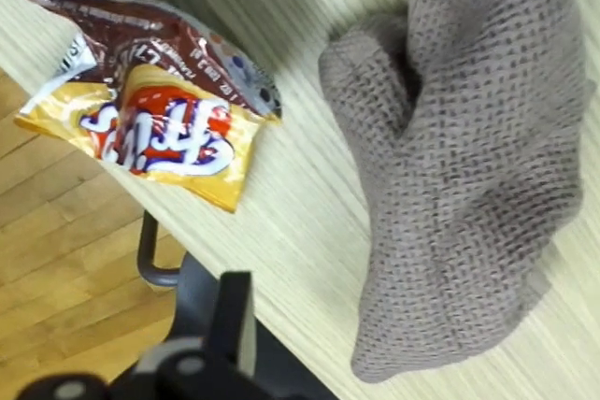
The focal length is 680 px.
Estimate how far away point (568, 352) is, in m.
0.403
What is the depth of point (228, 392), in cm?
10.3
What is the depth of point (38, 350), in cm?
160.5
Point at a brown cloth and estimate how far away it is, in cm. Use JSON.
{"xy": [454, 78], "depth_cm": 23.3}
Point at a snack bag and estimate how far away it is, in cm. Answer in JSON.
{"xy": [155, 97], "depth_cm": 31.1}
